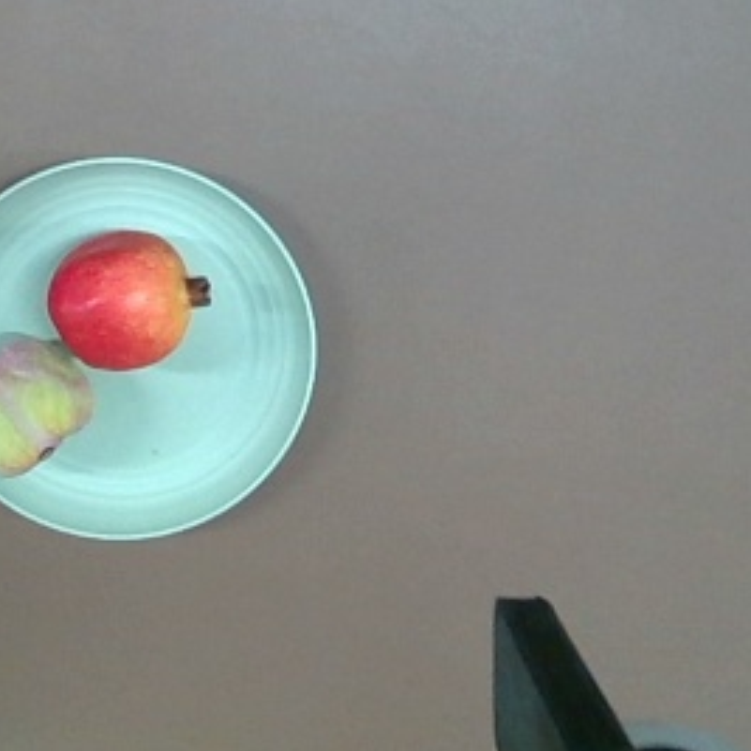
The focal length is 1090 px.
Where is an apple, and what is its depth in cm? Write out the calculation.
Pixel: (122, 296)
Edges: (71, 352), (173, 251)
Apparent size = √((173 - 71)² + (352 - 251)²) = 144 px
Physical size ≈ 7.4 cm
Distance from the camera = focal length · physical size / apparent size = 1090 · 7.4 / 144 = 56.0 cm
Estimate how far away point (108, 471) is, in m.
0.646
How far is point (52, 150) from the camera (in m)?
0.622
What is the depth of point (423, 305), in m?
0.642
